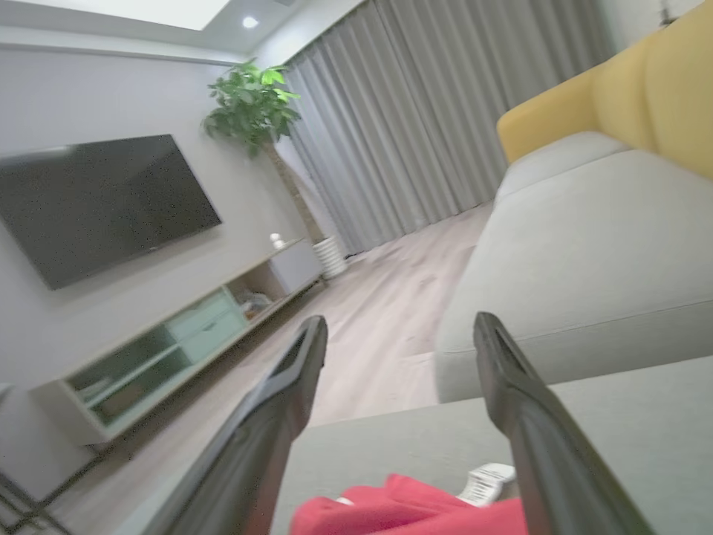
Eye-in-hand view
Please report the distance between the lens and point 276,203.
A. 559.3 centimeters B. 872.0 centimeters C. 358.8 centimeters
C
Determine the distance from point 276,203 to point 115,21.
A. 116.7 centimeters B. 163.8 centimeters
B
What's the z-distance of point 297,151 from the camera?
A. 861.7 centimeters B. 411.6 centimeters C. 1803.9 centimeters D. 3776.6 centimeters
B
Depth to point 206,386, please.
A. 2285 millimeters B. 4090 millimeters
A
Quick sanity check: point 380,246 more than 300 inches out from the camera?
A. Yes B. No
B
